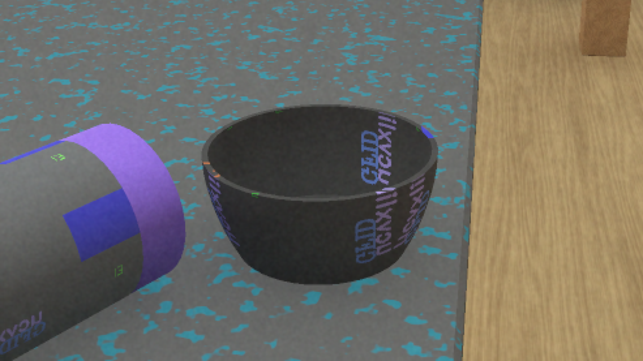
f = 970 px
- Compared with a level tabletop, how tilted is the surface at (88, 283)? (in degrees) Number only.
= 85
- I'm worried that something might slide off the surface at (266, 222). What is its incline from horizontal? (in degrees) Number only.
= 81
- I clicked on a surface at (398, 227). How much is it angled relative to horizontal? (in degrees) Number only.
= 75
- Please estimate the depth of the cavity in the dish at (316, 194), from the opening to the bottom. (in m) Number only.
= 0.029
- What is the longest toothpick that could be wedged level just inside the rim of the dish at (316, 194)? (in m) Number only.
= 0.066
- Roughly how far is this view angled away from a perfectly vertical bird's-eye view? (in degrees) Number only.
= 64
